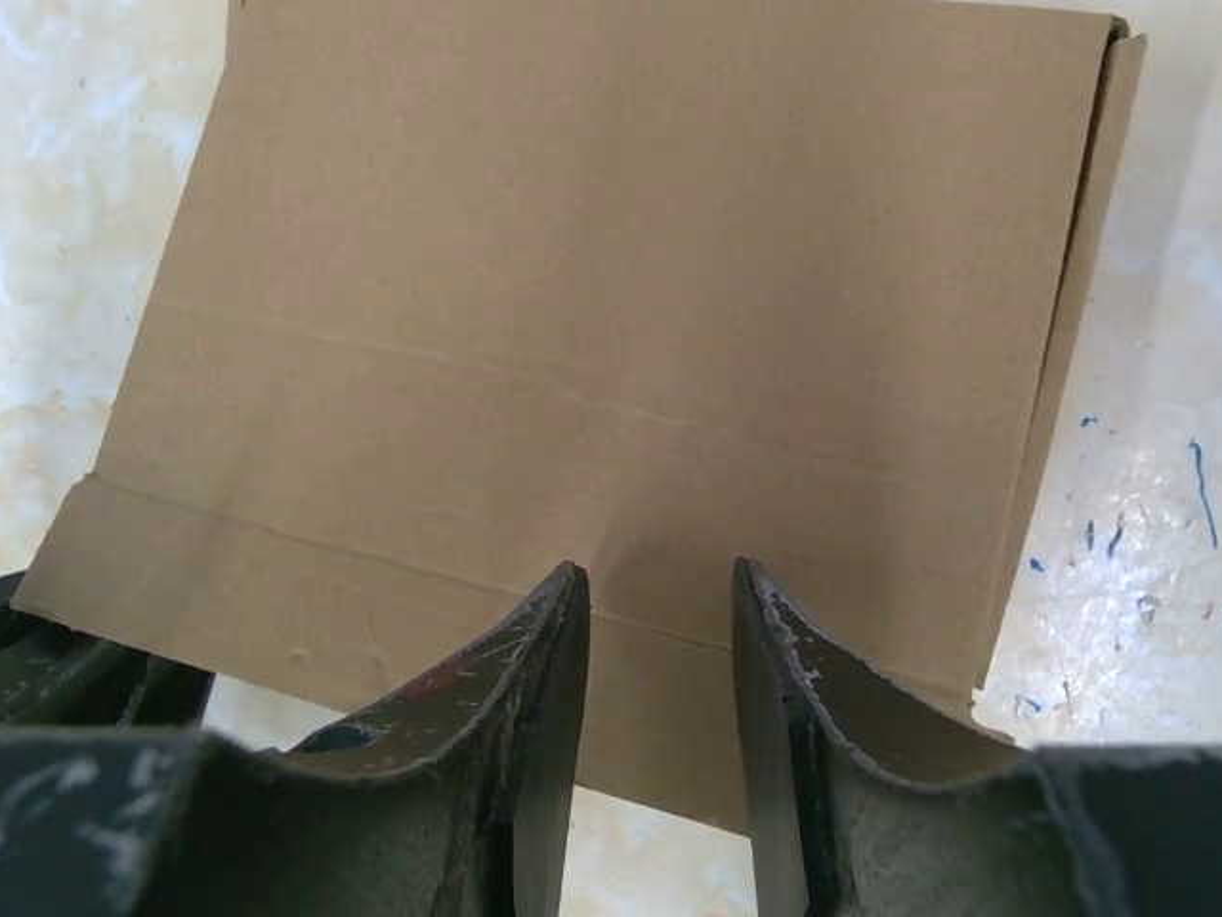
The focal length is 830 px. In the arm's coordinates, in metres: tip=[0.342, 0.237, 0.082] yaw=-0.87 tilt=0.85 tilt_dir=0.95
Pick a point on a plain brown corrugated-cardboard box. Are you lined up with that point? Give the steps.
Plain brown corrugated-cardboard box: at (629, 266)
Going straight down, the gripper lands at: (680, 565)
Gap right in the image ≈ -0.014 m
Gap up in the image ≈ 0.060 m
Image right, in the arm's axes = (cos(yaw), sin(yaw)) = (cos(-0.87), sin(-0.87)) = (0.645, -0.764)
Image up, in the arm's axes = (-sin(yaw), cos(yaw)) = (0.764, 0.645)
Move = gap right × image right + gap up × image up = -0.014 × (0.645, -0.764) + 0.060 × (0.764, 0.645) = (0.037, 0.049) m
Goal = tip + move = (0.342, 0.237) + (0.037, 0.049) = (0.379, 0.286) m
Distance to move = √(0.037² + 0.049²) = 0.061 m
Lined up (within 0.02 m)? 0.061 ≥ 0.02, so no
